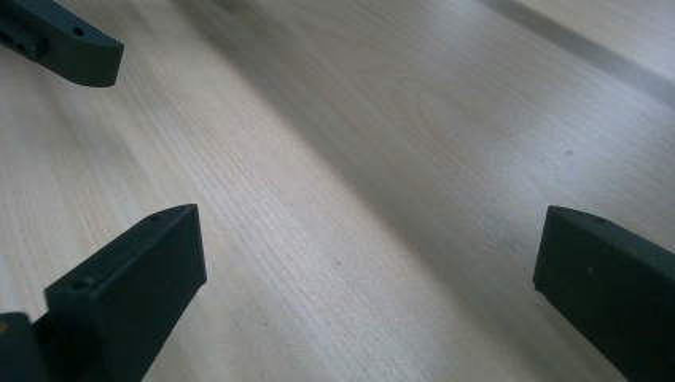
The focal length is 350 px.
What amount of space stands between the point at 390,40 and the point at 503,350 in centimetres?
17.7

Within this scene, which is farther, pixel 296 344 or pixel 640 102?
pixel 640 102

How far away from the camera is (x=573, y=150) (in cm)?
17.1

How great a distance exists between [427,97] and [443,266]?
9.6 cm

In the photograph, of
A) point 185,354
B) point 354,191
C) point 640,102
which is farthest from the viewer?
point 640,102

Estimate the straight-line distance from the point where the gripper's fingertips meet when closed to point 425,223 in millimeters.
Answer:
37

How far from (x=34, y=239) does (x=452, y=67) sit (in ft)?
0.691

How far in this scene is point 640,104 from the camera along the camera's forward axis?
201mm

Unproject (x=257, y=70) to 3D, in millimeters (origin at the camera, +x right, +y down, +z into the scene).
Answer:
(-42, -64, 181)

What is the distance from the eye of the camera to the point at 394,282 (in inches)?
4.81

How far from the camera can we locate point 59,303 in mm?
52

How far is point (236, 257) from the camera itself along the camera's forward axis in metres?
0.121

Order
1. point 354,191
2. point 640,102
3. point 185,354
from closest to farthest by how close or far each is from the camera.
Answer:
point 185,354 < point 354,191 < point 640,102

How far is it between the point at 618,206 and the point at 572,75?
98 millimetres

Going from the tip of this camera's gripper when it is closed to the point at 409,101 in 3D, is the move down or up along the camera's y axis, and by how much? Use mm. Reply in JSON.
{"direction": "up", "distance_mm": 56}

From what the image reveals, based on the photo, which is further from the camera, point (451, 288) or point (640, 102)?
point (640, 102)

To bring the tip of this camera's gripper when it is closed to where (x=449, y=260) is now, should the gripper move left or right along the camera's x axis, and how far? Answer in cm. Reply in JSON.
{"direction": "right", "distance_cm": 3.3}

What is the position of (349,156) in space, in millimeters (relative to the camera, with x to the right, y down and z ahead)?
(6, -16, 154)

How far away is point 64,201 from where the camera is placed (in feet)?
0.414

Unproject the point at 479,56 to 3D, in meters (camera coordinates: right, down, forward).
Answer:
(0.089, -0.084, 0.212)

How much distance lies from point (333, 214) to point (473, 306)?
60 millimetres

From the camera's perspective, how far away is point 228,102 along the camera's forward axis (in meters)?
0.165

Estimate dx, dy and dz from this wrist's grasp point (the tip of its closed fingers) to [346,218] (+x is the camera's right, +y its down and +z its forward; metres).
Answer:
(-0.005, 0.002, 0.023)

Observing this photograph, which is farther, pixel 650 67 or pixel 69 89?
pixel 650 67

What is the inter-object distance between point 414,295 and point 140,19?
8.23 inches

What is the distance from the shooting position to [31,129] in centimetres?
14.3

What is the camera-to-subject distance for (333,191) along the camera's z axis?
5.58 inches
